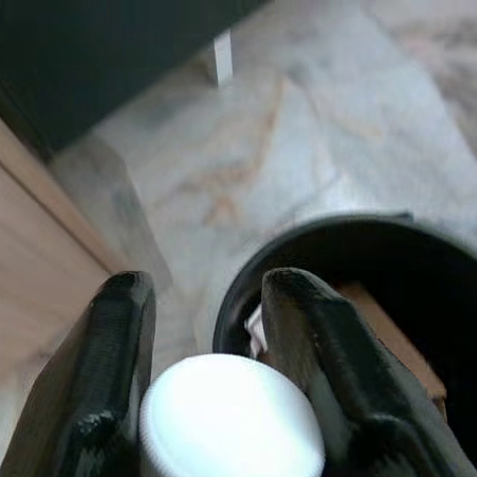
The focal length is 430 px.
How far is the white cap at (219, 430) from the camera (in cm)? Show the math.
Actual span ≈ 2.7 cm
Endpoints: (140, 430), (319, 430)
Span in pixels = 319 − 140 = 179 px
Depth = focal length × actual span ÷ span in pixels = 430 × 2.7 ÷ 179 = 6.5 cm
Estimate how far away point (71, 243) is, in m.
0.484
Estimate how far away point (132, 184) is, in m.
0.826
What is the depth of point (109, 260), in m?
0.569
